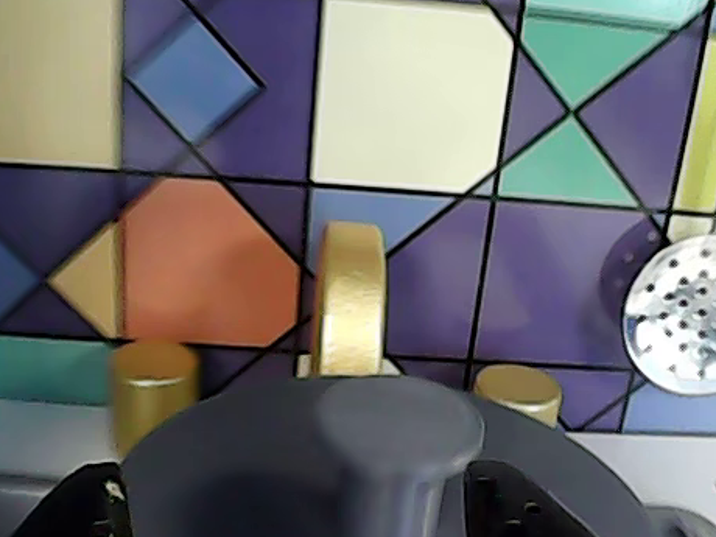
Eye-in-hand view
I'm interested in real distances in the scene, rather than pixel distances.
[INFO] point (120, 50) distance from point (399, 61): 7.8 centimeters
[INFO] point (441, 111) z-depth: 29.6 centimeters
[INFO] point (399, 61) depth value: 28.9 centimeters
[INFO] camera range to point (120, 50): 28.3 centimeters
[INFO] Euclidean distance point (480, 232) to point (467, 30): 6.3 centimeters
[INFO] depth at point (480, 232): 31.5 centimeters
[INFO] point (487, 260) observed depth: 31.9 centimeters
